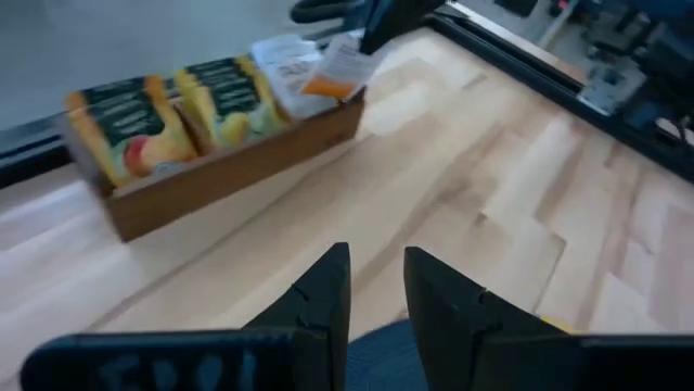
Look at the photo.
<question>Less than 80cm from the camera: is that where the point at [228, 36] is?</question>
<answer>No</answer>
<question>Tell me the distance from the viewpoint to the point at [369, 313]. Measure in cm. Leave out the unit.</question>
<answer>26.5</answer>
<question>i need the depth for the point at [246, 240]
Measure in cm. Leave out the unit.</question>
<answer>27.9</answer>
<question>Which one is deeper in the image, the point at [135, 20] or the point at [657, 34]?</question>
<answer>point at [135, 20]</answer>
